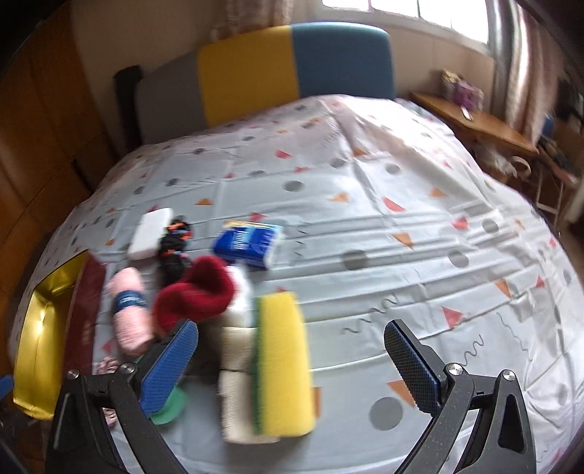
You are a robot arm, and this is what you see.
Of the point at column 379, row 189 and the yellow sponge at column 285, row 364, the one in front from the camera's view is the yellow sponge at column 285, row 364.
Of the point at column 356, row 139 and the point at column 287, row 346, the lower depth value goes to the point at column 287, row 346.
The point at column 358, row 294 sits 22 centimetres from the camera.
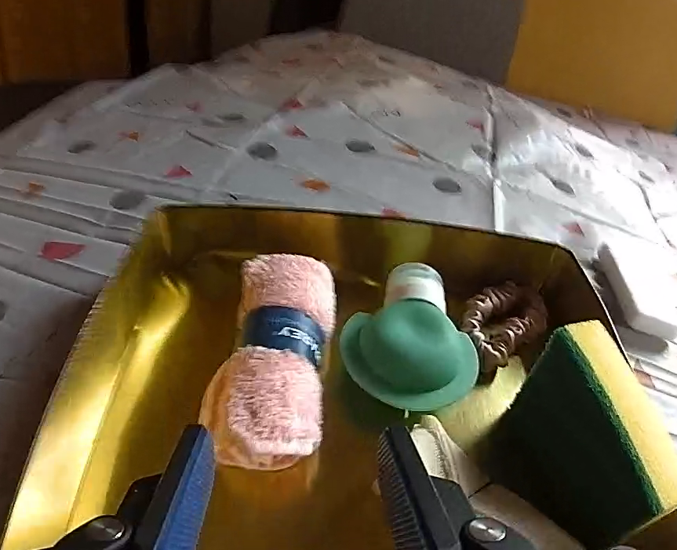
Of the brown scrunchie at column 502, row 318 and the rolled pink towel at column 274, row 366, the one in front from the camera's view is the rolled pink towel.
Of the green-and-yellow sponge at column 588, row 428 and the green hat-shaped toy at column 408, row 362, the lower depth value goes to the green-and-yellow sponge.
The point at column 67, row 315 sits 27 centimetres from the camera.
